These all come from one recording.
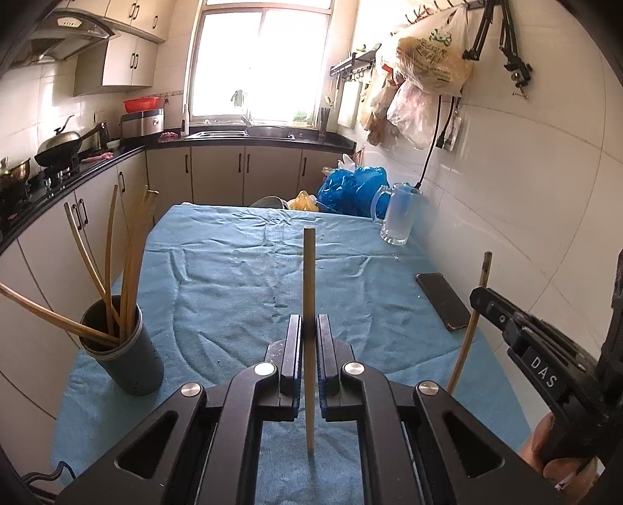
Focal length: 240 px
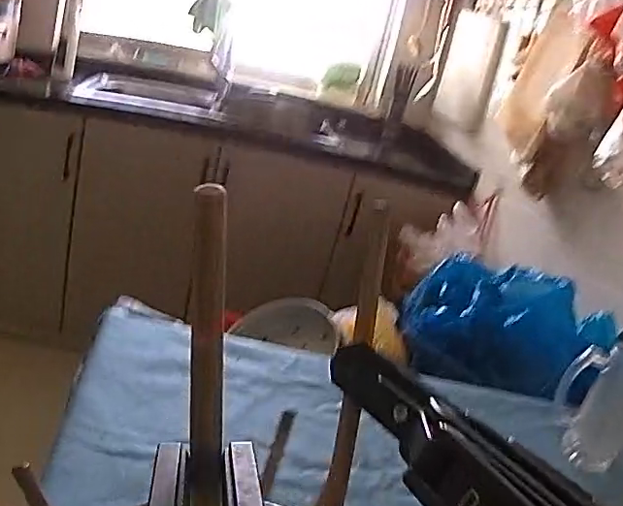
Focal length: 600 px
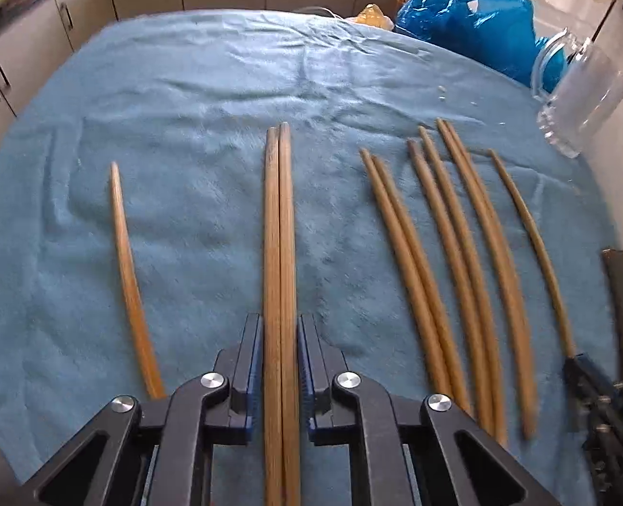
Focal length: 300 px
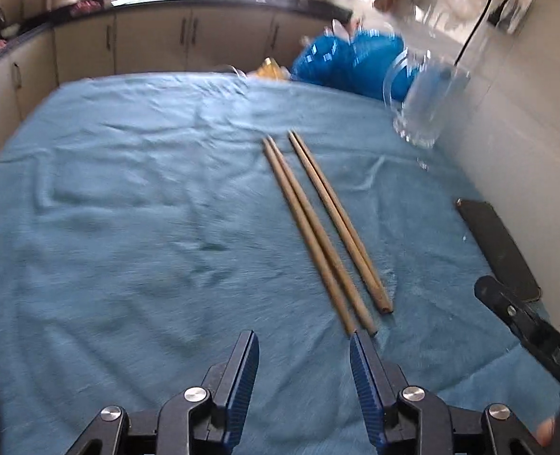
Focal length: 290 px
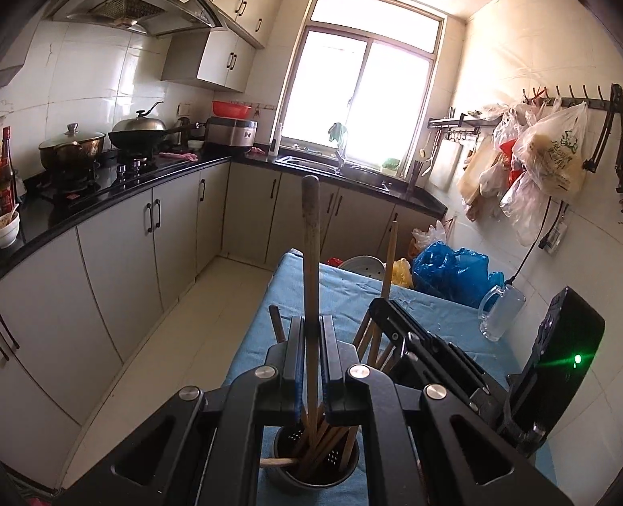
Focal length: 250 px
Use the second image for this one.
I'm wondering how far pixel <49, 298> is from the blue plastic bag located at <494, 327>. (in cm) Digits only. 128.6
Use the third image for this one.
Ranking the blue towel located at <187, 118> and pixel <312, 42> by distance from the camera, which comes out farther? pixel <312, 42>
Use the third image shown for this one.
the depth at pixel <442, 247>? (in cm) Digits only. 16.2
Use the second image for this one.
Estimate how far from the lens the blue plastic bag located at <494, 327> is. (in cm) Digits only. 96.3
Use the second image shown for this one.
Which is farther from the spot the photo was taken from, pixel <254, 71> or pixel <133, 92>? pixel <254, 71>
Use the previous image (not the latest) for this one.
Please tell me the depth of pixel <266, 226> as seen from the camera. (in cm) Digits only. 24.2
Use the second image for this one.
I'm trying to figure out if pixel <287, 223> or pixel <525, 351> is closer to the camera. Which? pixel <525, 351>
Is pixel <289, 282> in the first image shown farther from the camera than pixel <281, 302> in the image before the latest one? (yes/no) Yes.
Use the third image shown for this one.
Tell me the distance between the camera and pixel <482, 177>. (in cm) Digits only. 19.5
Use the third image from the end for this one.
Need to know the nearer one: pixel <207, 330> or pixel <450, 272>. pixel <207, 330>
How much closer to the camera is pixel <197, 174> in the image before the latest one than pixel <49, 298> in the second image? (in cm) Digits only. 138.6
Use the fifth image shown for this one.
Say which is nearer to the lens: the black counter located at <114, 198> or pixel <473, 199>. black counter located at <114, 198>
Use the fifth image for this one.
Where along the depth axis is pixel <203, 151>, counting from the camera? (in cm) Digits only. 137.6
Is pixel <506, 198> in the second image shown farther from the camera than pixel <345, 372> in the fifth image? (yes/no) Yes.
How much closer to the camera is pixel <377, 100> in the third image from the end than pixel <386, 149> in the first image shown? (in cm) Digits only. 81.9
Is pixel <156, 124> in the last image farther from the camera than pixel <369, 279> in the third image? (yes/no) Yes.
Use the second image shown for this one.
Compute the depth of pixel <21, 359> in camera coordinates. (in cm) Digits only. 158.8
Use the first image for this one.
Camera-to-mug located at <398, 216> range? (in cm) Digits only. 58.0
